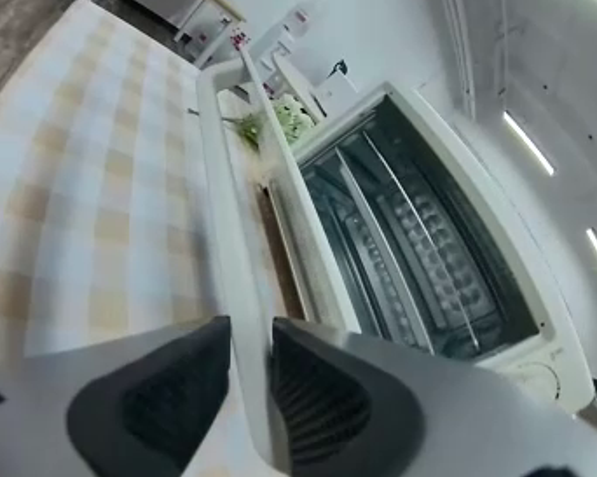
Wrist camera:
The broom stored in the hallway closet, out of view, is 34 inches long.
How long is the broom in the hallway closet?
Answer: 34 inches
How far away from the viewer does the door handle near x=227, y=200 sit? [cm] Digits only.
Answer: 12.4
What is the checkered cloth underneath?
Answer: The white appliance with its door open
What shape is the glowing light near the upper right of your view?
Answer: It is a long, thin, straight strip.
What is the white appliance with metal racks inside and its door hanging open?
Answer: A toaster oven
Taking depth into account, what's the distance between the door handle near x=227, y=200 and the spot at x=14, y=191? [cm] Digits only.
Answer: 17.3
